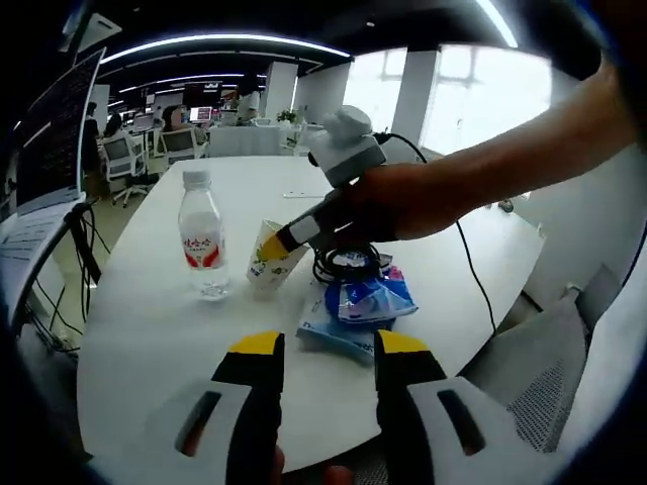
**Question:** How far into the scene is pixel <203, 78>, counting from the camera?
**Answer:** 4065 millimeters

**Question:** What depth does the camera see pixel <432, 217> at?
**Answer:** 166 millimeters

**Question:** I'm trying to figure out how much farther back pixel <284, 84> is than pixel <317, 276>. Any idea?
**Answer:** 4527 millimeters

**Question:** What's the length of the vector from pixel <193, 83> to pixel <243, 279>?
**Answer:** 3523 millimeters

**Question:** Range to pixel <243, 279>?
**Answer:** 300 millimeters

